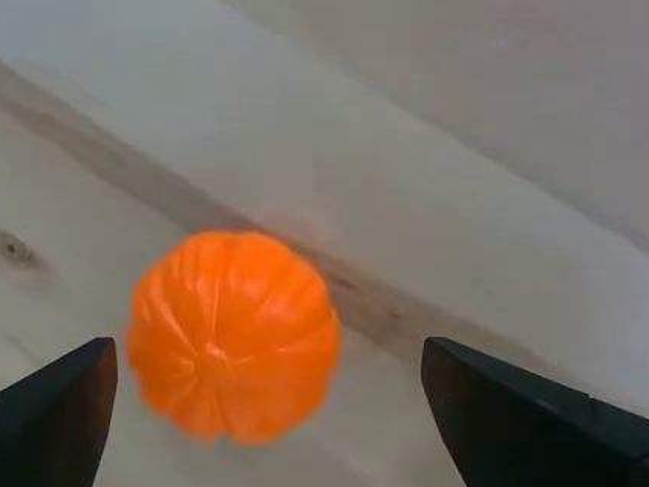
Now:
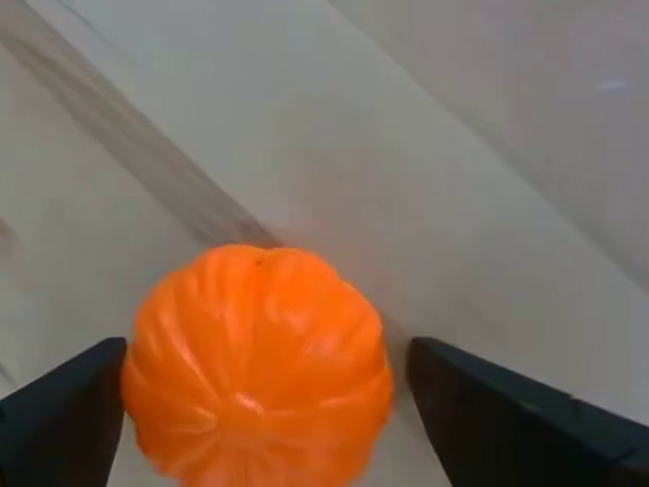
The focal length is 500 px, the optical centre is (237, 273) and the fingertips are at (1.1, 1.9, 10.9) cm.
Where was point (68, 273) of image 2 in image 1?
[98, 289]
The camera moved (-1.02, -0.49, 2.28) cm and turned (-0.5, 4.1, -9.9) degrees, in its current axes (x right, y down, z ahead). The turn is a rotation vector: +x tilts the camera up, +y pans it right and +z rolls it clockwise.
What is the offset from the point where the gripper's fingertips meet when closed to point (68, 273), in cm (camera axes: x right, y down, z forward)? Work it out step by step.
Match in image 1: (98, 289)
Lens distortion: small
With the camera's turn undone = (98, 289) rotated by (0.5, -4.1, 9.9) degrees = (58, 257)
Parallax in y = 257 - 273 = -16 px
Pixels from centre = 257 - 273 = -16 px
Depth = (focal length * move down - pixels from centre * move ahead) / parallax = (500 * (-0.49) - (-16) * 2.28) / (-16) = (-245 - (-36.48)) / (-16) = -208.52 / (-16) = 13.0 cm
Right of the camera = (x - centre x) * depth / focal length = (68 - 237) * 13.0 / 500 = -4.4 cm
Down from the camera = (y - centre y) * depth / focal length = (273 - 273) * 13.0 / 500 = 0.0 cm
From the fingertips = (right, down, depth) - fingertips = (-4.4, 0.0, 13.0) - (1.1, 1.9, 10.9) = (-5.5, -1.9, 2.1) cm
Would the fingertips close on that exact spot? no
